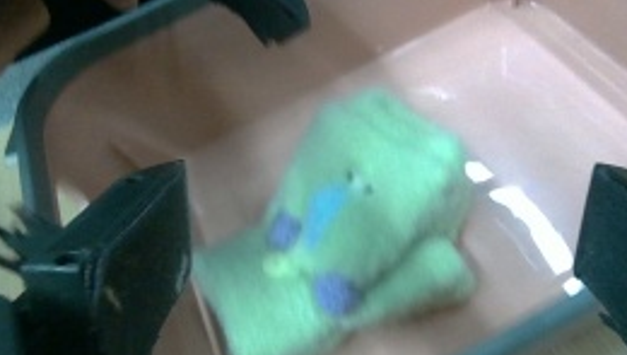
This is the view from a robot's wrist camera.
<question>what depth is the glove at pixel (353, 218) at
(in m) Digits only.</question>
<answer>0.190</answer>
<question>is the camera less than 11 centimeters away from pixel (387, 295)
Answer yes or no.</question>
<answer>no</answer>
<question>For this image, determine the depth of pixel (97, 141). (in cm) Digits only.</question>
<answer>24.9</answer>
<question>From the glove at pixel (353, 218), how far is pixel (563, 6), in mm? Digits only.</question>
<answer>179</answer>
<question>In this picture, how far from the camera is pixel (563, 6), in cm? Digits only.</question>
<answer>27.2</answer>
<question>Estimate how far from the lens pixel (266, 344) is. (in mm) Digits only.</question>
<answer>182</answer>
